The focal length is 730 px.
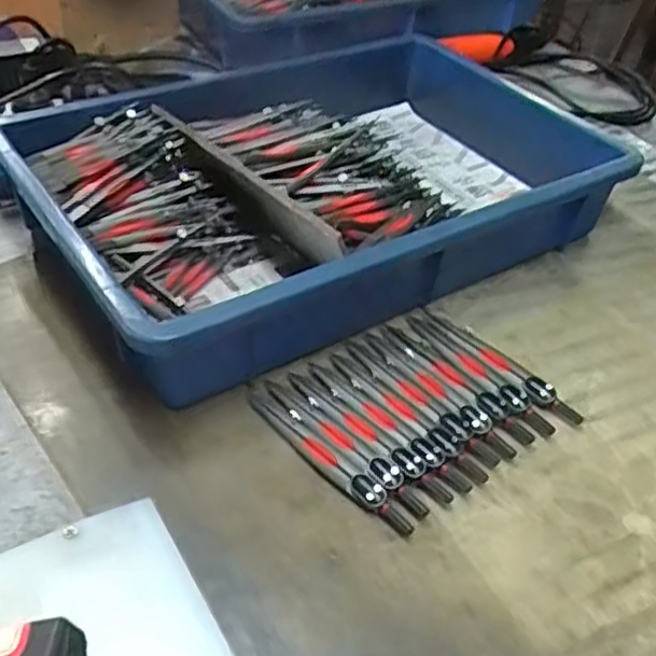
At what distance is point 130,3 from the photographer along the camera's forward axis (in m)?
0.745

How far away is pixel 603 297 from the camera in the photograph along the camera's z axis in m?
0.558

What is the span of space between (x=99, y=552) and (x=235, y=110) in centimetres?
41.5

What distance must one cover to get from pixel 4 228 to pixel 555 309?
429 mm

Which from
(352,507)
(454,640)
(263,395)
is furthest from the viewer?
(263,395)

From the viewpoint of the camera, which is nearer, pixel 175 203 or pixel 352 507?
pixel 352 507

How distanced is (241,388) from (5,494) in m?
0.147

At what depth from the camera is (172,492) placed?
40.1cm

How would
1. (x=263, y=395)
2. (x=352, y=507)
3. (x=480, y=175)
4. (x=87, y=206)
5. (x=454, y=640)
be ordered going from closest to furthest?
1. (x=454, y=640)
2. (x=352, y=507)
3. (x=263, y=395)
4. (x=87, y=206)
5. (x=480, y=175)

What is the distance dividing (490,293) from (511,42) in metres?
0.453

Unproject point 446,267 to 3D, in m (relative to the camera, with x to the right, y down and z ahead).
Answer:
(0.083, -0.042, 0.515)

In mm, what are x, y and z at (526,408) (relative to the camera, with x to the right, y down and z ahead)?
(123, 50, 454)

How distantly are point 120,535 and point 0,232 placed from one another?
0.312m

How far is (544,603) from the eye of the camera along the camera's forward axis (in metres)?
0.366

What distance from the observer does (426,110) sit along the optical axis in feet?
2.514

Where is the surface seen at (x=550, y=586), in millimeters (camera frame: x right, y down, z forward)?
(115, 133, 374)

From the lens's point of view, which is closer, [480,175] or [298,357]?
[298,357]

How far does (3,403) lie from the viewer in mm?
439

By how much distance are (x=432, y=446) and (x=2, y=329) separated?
11.50 inches

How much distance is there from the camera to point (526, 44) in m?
0.892

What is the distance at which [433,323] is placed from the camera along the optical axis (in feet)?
1.724

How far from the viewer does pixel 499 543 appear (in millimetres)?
391
